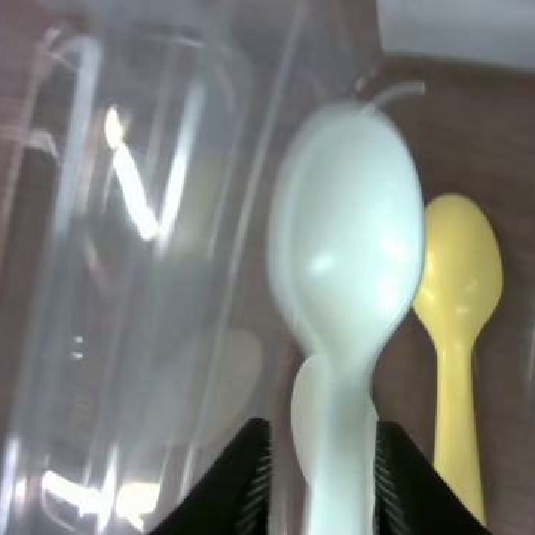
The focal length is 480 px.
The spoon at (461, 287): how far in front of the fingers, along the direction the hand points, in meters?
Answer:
0.078 m
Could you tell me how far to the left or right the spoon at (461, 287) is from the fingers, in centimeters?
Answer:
right: 4.8 cm
